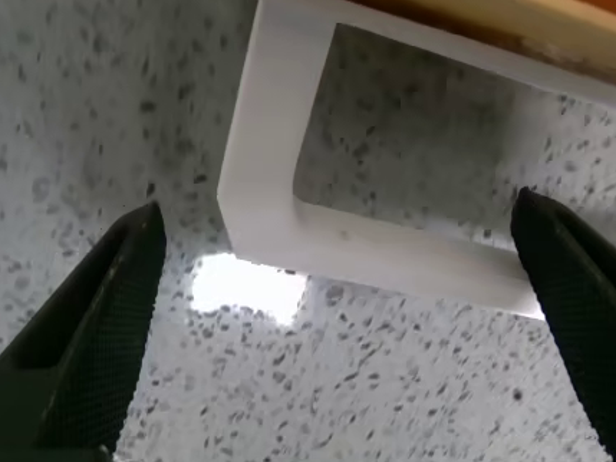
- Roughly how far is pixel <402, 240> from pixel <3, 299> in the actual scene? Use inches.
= 5
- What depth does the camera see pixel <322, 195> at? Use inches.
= 5
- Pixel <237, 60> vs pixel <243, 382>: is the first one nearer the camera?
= Yep
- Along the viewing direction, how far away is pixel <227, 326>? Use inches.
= 6
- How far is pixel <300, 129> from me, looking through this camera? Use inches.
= 4
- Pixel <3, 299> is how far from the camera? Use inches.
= 5
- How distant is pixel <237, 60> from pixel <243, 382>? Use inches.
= 4
